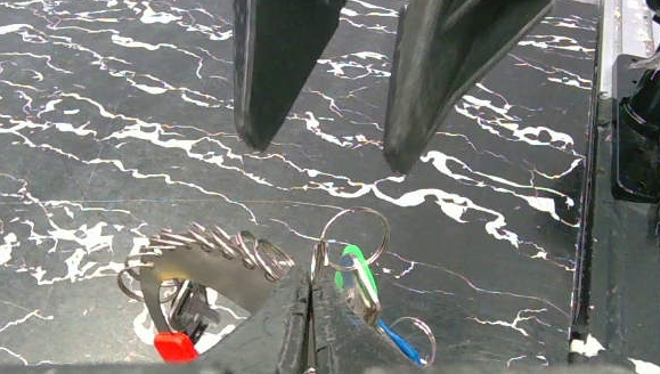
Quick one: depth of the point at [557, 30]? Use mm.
Approx. 516 millimetres.
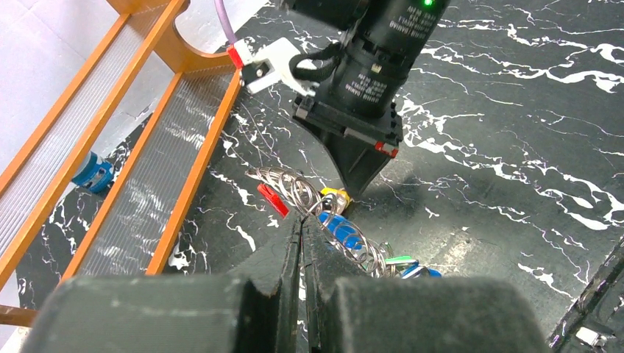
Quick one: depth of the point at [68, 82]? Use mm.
Approx. 547 millimetres.
